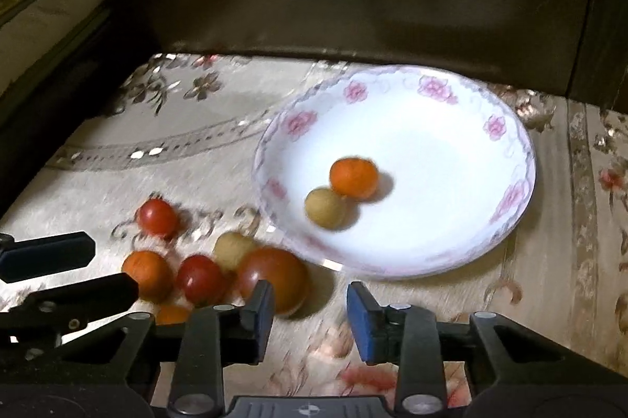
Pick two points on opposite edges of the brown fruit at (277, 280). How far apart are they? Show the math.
Physical size ≈ 3.9 cm
Edge pixels: (240, 265), (308, 293)
Size in pixels = √((308 − 240)² + (293 − 265)²) = 74 px
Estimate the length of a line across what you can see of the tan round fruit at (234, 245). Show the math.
Physical size ≈ 2.3 cm
Edge pixels: (218, 263), (244, 235)
Size in pixels = √((244 − 218)² + (263 − 235)²) = 38 px
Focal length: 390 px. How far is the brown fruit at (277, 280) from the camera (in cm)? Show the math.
Depth = focal length × physical size / size in pixels = 390 × 3.9 / 74 = 20.6 cm
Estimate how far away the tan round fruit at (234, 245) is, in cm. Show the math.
Depth = focal length × physical size / size in pixels = 390 × 2.3 / 38 = 23.6 cm
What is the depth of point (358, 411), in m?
0.056
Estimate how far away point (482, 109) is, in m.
0.254
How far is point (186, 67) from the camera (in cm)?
40.0
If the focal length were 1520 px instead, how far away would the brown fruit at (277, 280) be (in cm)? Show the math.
Depth = focal length × physical size / size in pixels = 1520 × 3.9 / 74 = 80.1 cm
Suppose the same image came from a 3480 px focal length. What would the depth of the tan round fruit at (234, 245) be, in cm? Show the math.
Depth = focal length × physical size / size in pixels = 3480 × 2.3 / 38 = 210.6 cm
